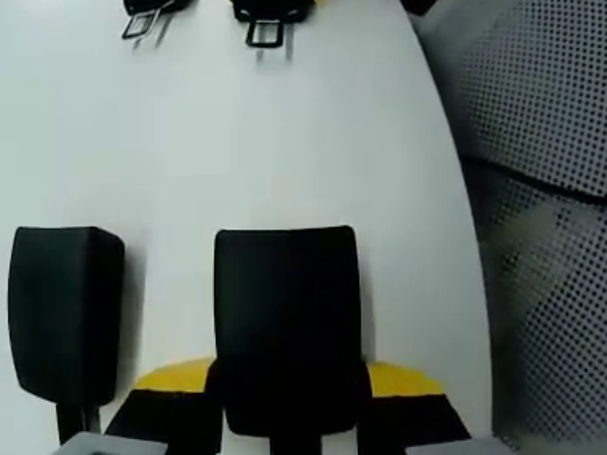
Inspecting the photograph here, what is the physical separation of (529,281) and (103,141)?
23.7 cm

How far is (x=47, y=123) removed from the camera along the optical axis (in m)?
0.161

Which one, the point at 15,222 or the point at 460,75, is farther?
the point at 460,75

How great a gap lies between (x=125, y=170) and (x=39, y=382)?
0.111 meters

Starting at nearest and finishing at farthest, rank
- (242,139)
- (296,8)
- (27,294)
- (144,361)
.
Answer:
(27,294), (144,361), (242,139), (296,8)

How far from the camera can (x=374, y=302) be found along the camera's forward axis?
13.8 centimetres

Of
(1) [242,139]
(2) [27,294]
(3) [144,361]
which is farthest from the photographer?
(1) [242,139]

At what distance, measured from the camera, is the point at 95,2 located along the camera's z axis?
205 millimetres

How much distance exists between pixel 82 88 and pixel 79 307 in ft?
0.489

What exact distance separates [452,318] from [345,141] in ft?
0.322

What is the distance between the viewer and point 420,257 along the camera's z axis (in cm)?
14.5

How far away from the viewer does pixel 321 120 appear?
0.166m

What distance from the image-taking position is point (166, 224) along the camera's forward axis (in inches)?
5.69

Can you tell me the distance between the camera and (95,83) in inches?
6.74

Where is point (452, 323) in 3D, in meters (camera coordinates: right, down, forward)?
(0.066, 0.043, 0.136)

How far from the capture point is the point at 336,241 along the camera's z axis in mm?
112

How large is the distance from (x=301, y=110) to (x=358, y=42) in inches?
2.75

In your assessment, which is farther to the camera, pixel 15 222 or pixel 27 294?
pixel 15 222

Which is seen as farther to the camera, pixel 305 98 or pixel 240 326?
pixel 305 98

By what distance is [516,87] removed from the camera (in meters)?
0.145

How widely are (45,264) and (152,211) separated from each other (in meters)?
0.057

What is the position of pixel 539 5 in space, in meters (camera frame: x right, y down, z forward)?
(0.129, -0.113, 0.118)

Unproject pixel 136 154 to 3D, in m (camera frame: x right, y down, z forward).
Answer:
(-0.085, -0.037, 0.155)
